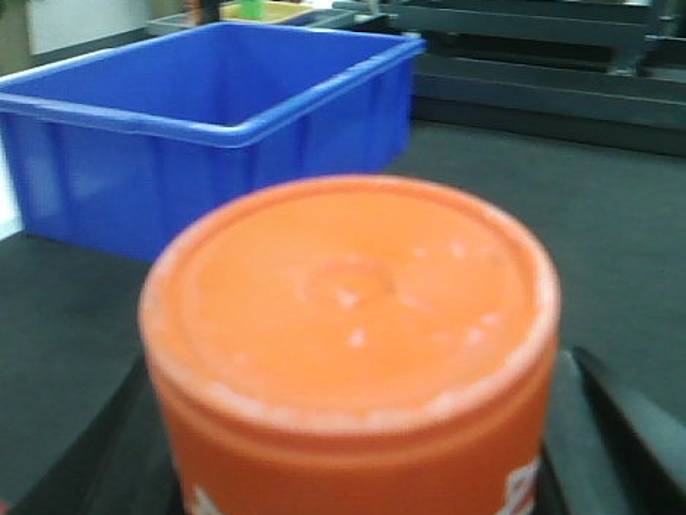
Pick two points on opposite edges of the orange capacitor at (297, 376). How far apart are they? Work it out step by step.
Real size: about 4.4 cm
Edge pixels: (151, 376), (550, 376)
Size in pixels = 550 - 151 = 399 px
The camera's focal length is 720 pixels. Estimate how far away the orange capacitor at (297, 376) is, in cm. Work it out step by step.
Depth = focal length * real size / size in pixels = 720 * 4.4 / 399 = 7.9 cm
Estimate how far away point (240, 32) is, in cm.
111.1
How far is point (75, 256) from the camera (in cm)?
79.9
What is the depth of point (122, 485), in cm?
8.9
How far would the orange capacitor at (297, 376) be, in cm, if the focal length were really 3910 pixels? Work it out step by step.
Depth = focal length * real size / size in pixels = 3910 * 4.4 / 399 = 43.1 cm
